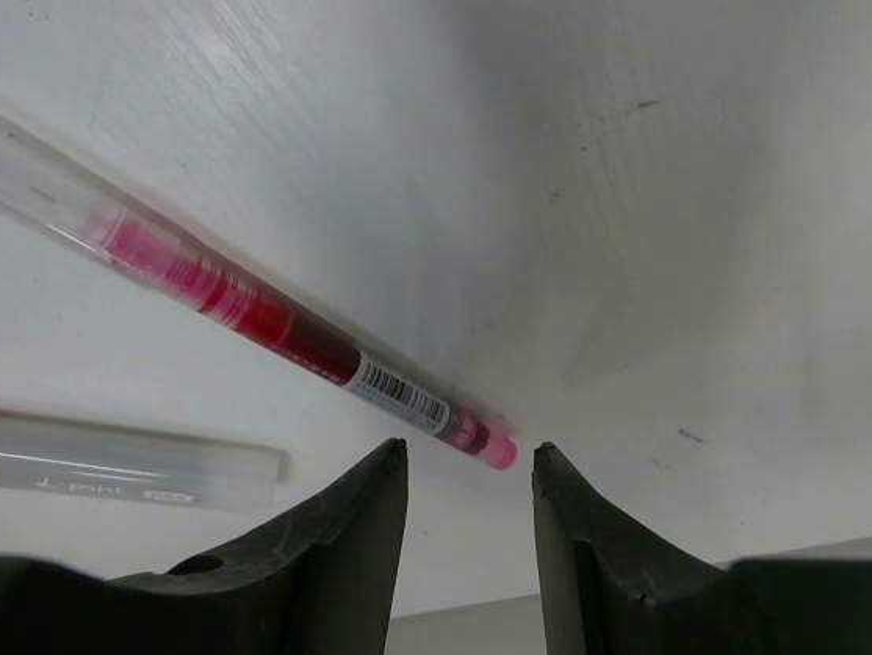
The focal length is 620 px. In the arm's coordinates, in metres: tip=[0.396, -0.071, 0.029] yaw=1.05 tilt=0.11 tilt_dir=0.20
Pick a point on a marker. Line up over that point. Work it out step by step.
Marker: at (27, 179)
Spot straight below the gripper: (464, 398)
Gap right in the picture ~ -0.068 m
Gap up in the picture ~ 0.070 m
Picture right, in the arm's axes = (cos(yaw), sin(yaw)) = (cos(1.05), sin(1.05)) = (0.498, 0.867)
Picture up, in the arm's axes = (-sin(yaw), cos(yaw)) = (-0.867, 0.498)
Move = gap right * picture right + gap up * picture up = -0.068 * (0.498, 0.867) + 0.070 * (-0.867, 0.498) = (-0.095, -0.024) m
Goal = tip + move = (0.396, -0.071) + (-0.095, -0.024) = (0.301, -0.095) m
Length of the move = sqrt((-0.095)**2 + (-0.024)**2) = 0.098 m
Lined up before the move (within 0.02 m)? 0.098 >= 0.02, so no
